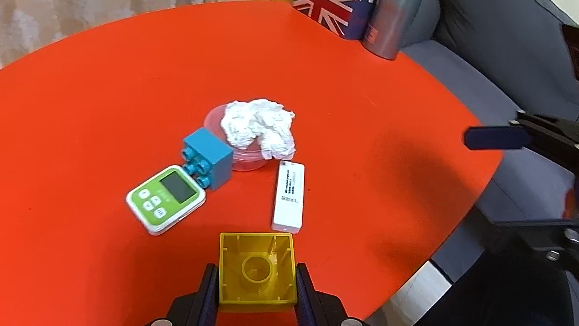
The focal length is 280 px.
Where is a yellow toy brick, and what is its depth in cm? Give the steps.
Pixel: (256, 270)
Endpoints: (219, 269), (295, 269)
Size in pixels = 295 - 219 = 76 px
True size ≈ 3.2 cm
Depth = focal length × true size / size in pixels = 280 × 3.2 / 76 = 11.8 cm
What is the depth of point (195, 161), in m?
0.189
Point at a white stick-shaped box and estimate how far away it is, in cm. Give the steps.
Pixel: (290, 197)
Endpoints: (275, 195), (304, 199)
Size in pixels = √((304 - 275)² + (199 - 195)²) = 29 px
True size ≈ 2.1 cm
Depth = focal length × true size / size in pixels = 280 × 2.1 / 29 = 20.3 cm
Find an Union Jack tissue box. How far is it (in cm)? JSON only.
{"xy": [333, 5], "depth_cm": 38.0}
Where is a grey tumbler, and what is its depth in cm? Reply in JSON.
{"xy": [395, 17], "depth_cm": 32.6}
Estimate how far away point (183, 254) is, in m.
0.172
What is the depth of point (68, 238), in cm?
16.3
